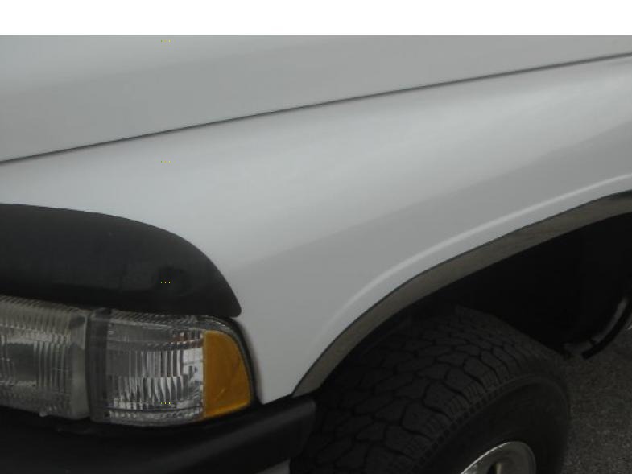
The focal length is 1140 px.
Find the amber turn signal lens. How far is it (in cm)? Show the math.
Pixel: (224, 376)
Endpoints: (218, 331), (227, 413)
Span in pixels = √((227 − 218)² + (413 − 331)²) = 82 px
True span ≈ 11.8 cm
Distance = focal length × true span / span in pixels = 1140 × 11.8 / 82 = 164.0 cm
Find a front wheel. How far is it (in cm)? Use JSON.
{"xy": [423, 461], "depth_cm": 185.2}
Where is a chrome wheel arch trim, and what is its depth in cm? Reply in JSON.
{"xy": [497, 254], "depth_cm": 191.3}
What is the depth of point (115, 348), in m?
1.590
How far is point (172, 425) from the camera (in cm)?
163.9
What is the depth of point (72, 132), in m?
1.593
